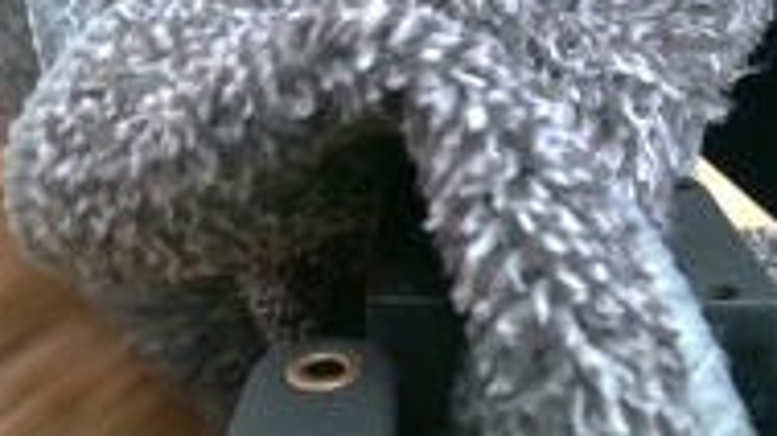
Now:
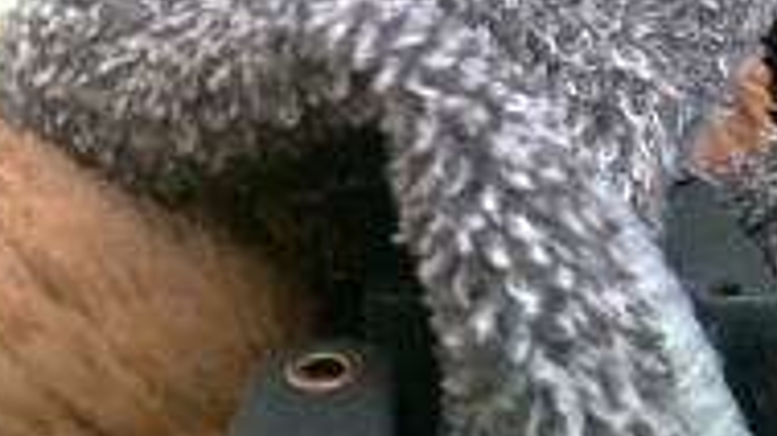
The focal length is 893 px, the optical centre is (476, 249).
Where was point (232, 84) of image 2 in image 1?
moved
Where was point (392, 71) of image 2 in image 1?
moved
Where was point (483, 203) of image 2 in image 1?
moved
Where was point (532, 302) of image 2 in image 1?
moved
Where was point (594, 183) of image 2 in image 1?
moved
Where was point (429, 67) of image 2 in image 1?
moved
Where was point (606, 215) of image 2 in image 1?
moved
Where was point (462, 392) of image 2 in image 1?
moved
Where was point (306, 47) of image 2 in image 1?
moved
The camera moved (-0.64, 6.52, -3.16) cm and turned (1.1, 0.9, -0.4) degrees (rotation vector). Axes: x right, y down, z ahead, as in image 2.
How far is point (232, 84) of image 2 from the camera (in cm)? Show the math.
In image 1: it moved, so can't triangulate
Depth by eye ≈ 8.4 cm
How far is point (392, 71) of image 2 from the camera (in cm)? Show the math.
In image 1: it moved, so can't triangulate
Depth by eye ≈ 7.8 cm
